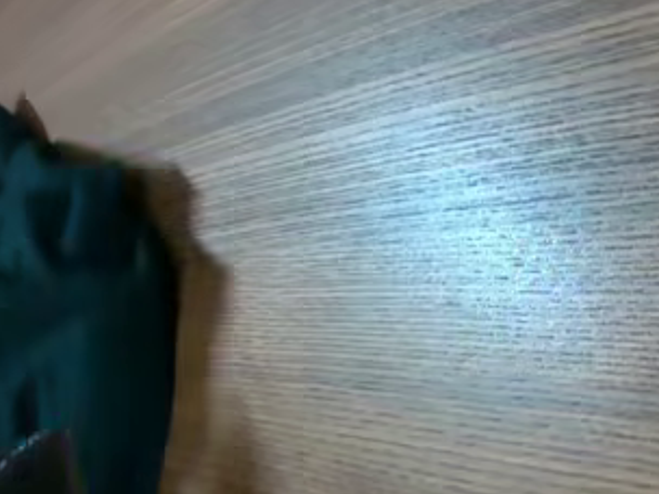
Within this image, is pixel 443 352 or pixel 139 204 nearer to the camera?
pixel 443 352

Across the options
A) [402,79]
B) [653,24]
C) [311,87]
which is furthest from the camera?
[311,87]

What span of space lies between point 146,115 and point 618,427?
0.850 ft

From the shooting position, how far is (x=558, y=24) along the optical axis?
0.573 ft

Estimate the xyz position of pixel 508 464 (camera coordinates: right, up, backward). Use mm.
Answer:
(49, -60, -190)

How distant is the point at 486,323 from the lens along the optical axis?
0.638ft

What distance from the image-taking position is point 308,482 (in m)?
0.255

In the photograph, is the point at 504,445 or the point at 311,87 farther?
the point at 311,87

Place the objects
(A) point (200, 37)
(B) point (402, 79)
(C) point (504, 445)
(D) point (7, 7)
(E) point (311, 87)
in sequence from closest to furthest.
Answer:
(C) point (504, 445) → (B) point (402, 79) → (E) point (311, 87) → (A) point (200, 37) → (D) point (7, 7)

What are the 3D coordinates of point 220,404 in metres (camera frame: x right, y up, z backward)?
(-0.043, -0.063, -0.297)

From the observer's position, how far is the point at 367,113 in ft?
0.755

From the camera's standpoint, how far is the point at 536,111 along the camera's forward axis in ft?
0.591

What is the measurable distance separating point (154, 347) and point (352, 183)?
0.440 feet

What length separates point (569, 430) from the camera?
17.5 cm

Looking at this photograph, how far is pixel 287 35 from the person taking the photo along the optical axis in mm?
261

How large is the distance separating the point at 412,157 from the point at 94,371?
0.575 ft

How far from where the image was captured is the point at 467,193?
19.9cm

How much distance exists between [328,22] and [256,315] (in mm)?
113

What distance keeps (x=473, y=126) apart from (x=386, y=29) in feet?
0.163

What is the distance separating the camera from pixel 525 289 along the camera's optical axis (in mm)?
184

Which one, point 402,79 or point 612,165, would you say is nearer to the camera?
point 612,165

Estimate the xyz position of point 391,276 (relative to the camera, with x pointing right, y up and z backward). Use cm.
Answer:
(2.0, -0.9, -22.2)
